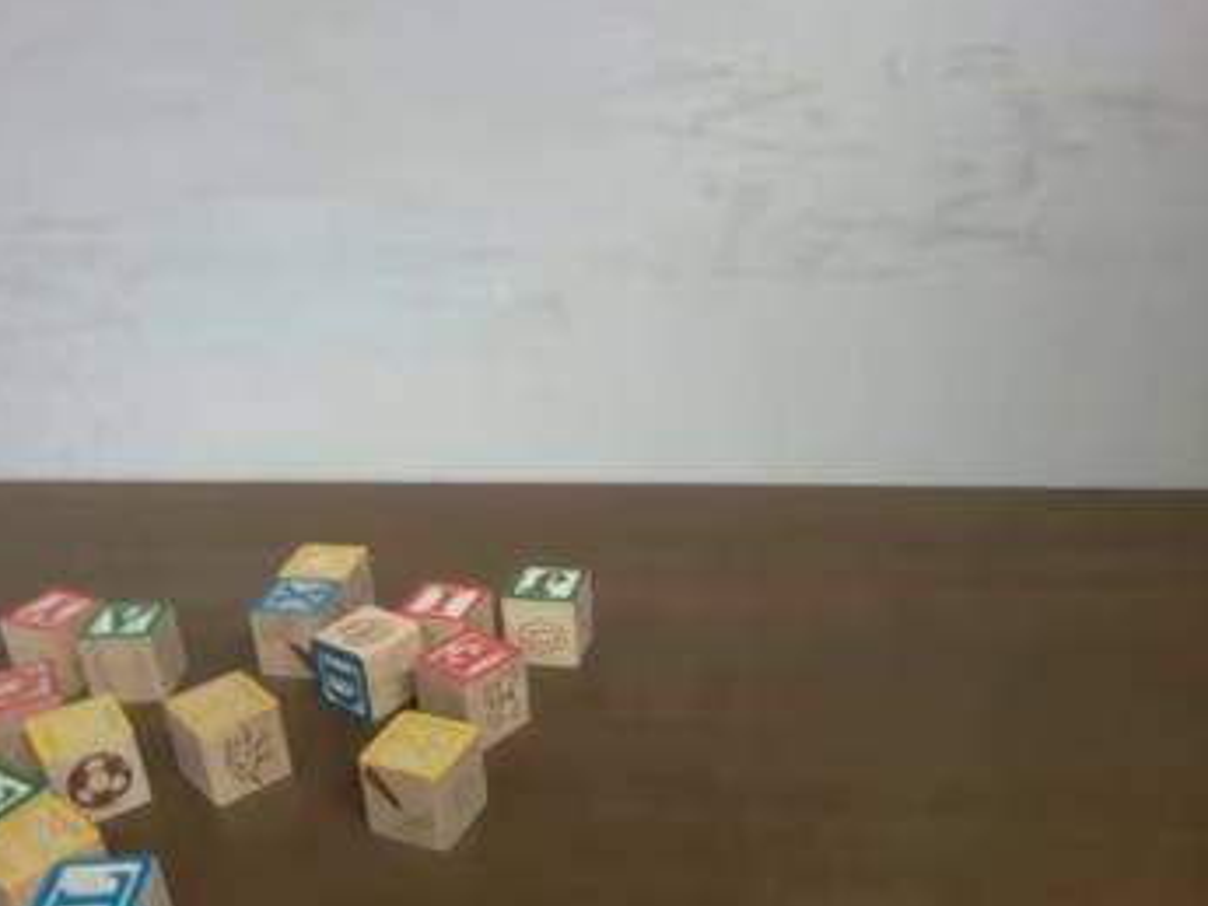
Operator: need width of the yellow-faced cube @ column 229, row 736
Use a full sentence.
Robot: To grasp the yellow-faced cube @ column 229, row 736, the gripper must open about 37 mm.
Operator: Depth of the yellow-faced cube @ column 229, row 736 from the viewer? Use a full sentence.
Robot: The distance between the lens and the yellow-faced cube @ column 229, row 736 is 386 mm.
